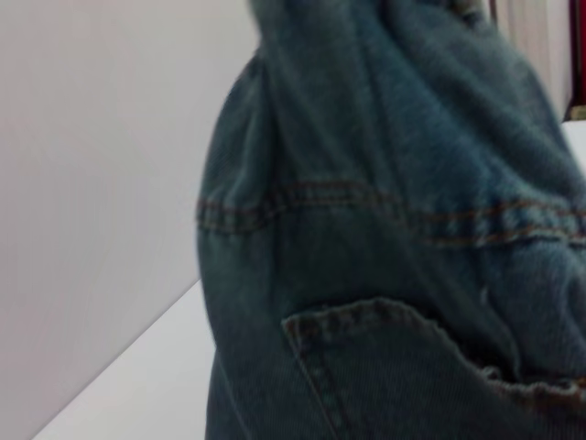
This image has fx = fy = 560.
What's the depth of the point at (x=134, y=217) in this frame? The z-distance from the camera to the point at (x=134, y=217) is 15.8 inches.
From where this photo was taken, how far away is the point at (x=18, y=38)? The estimated depth of the point at (x=18, y=38) from the camera is 12.9 inches.
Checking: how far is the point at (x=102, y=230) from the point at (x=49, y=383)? The direct distance between the point at (x=102, y=230) and the point at (x=49, y=383) works out to 4.0 inches.
